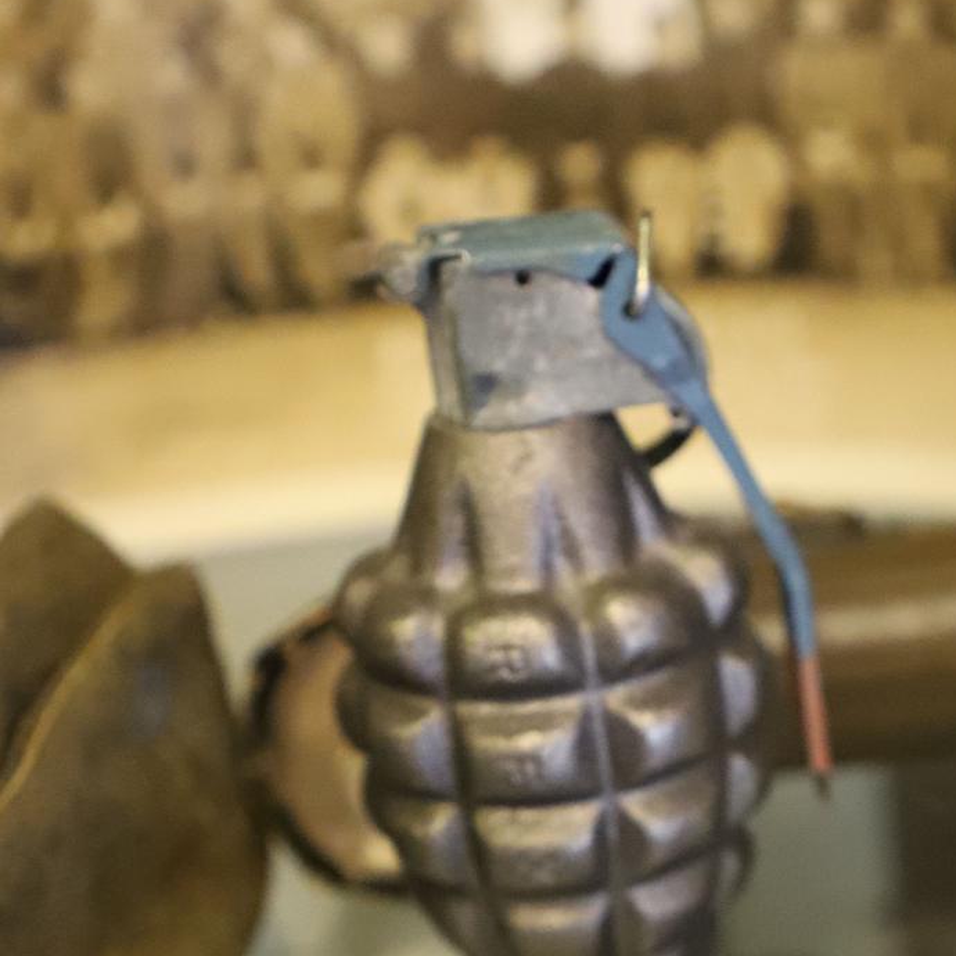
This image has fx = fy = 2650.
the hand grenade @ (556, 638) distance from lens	314 mm
